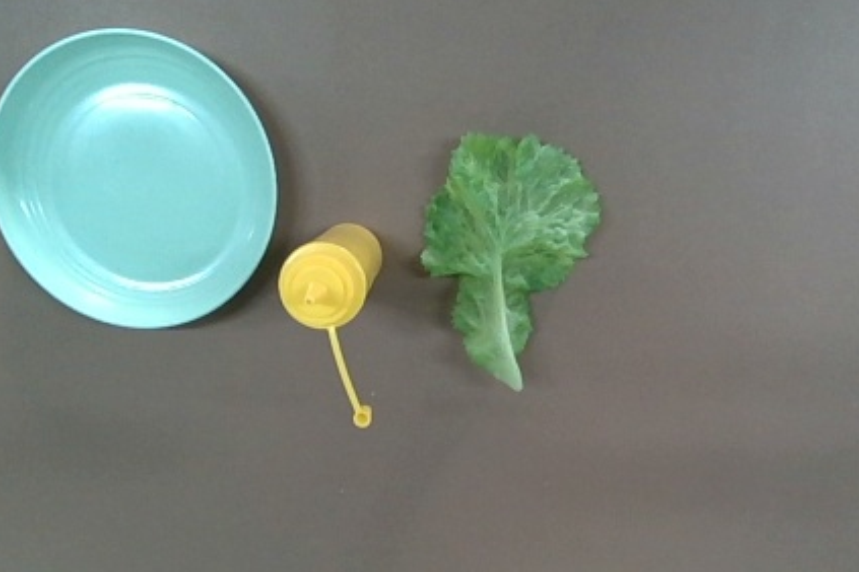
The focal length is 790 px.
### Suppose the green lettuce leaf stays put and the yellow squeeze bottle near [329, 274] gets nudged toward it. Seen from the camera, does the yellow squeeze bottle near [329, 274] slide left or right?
Right.

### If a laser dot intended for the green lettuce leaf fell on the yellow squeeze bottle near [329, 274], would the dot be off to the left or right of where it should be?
Left.

